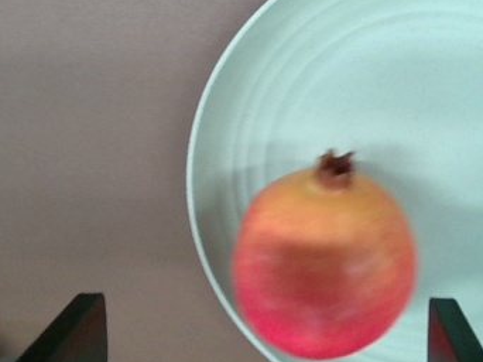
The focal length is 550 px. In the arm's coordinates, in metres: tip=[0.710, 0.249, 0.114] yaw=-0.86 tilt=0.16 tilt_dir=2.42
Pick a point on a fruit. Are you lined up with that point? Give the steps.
Fruit: pixel (325, 256)
Where the gripper would land: (299, 247)
Error right in the picture ~ 0.010 m
Error up in the picture ~ -0.003 m
Picture right, in the arm's axes = (cos(yaw), sin(yaw)) = (cos(-0.86), sin(-0.86)) = (0.652, -0.758)
Picture up, in the arm's axes = (-sin(yaw), cos(yaw)) = (0.758, 0.652)
Move = error right * picture right + error up * picture up = 0.010 * (0.652, -0.758) + (-0.003) * (0.758, 0.652) = (0.004, -0.010) m
Target = tip + move = (0.710, 0.249) + (0.004, -0.010) = (0.714, 0.239) m
Length of the move = sqrt(0.004**2 + (-0.010)**2) = 0.011 m
Lined up (within 0.02 m)? 0.011 < 0.02, so yes
